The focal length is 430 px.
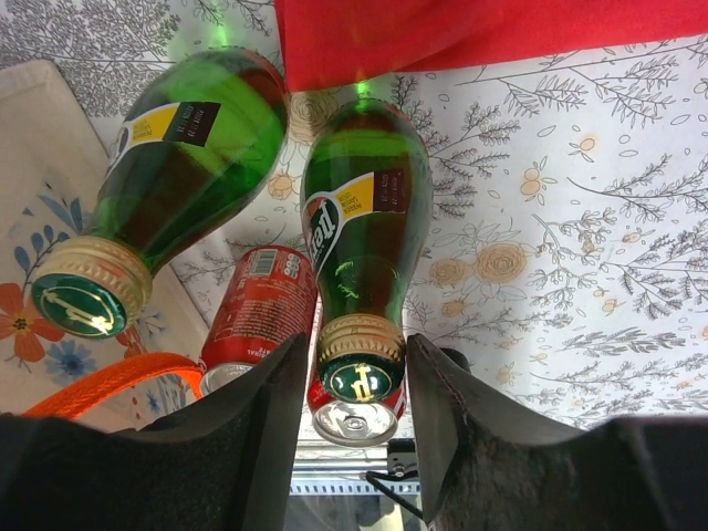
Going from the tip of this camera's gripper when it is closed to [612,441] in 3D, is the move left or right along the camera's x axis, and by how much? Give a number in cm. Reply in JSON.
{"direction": "right", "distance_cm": 2.1}

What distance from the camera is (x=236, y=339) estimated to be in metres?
0.25

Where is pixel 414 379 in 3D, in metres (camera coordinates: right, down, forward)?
(0.016, 0.031, 0.122)

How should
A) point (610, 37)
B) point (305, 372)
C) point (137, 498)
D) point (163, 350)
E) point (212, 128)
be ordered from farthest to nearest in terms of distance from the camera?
point (163, 350) → point (610, 37) → point (212, 128) → point (305, 372) → point (137, 498)

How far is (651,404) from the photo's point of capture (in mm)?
438

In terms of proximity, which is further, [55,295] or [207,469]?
[55,295]

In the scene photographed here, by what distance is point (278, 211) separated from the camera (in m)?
0.31

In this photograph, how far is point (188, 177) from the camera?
156 millimetres

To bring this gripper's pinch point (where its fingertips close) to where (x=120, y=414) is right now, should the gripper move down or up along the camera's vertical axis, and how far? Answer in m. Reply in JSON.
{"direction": "down", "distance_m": 0.065}

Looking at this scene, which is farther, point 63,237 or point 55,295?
point 63,237

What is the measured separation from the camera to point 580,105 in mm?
260

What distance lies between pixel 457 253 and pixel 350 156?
0.532 ft

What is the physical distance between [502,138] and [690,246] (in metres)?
0.18

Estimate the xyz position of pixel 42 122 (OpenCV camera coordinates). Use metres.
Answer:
(-0.194, -0.091, 0.263)

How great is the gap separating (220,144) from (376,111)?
0.304 feet

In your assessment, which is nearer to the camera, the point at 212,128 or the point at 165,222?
the point at 165,222

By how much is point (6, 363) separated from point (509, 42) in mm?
302

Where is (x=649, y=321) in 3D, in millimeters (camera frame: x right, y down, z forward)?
(250, 44, 368)

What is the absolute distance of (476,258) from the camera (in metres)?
0.33

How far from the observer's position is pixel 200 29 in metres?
0.24

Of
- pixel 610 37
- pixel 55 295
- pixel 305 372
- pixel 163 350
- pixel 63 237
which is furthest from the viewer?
pixel 163 350

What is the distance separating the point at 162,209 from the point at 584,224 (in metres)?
0.28

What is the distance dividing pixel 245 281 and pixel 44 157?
144mm

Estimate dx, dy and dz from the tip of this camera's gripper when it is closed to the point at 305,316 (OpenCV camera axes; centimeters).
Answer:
(-3.4, 1.3, 14.3)

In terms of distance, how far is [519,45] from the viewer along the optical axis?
0.23m

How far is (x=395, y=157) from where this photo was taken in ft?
0.65

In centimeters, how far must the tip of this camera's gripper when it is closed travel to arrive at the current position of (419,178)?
8.4
